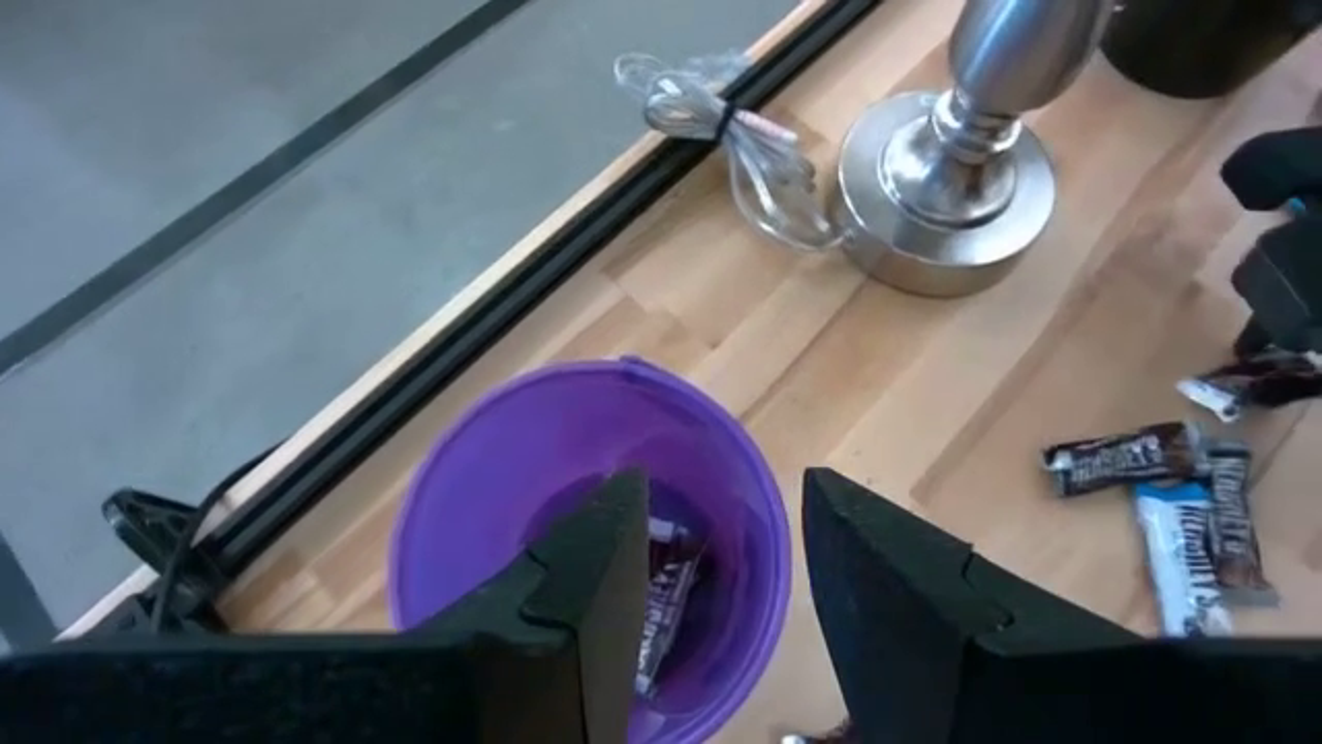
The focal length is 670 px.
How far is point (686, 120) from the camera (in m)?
0.409
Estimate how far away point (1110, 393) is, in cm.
37.4
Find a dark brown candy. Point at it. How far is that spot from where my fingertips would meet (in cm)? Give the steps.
Where the fingertips would meet: at (728, 495), depth ≈ 11.0 cm
Dark brown candy: at (1153, 453), depth ≈ 34.6 cm
Ahead = object depth − fingertip depth = 34.6 − 11.0 = 23.6 cm
Right of the fingertips ≈ 24.5 cm
Down from the fingertips ≈ 2.0 cm
Straight-line distance = √(ahead² + right² + down²) = √(23.6² + 24.5² + 2.0²) = 34.1 cm
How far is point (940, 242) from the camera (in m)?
0.372
